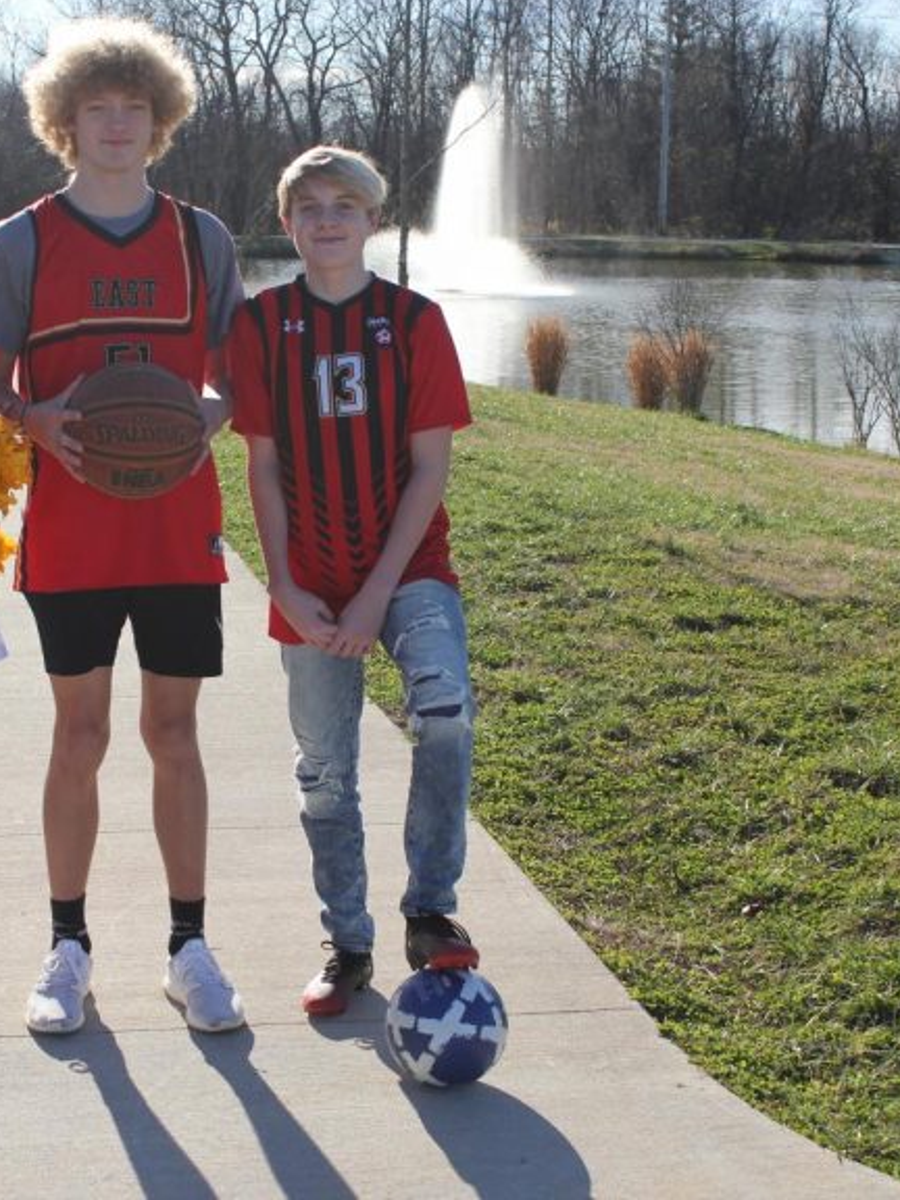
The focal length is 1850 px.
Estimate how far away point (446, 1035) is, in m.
3.746
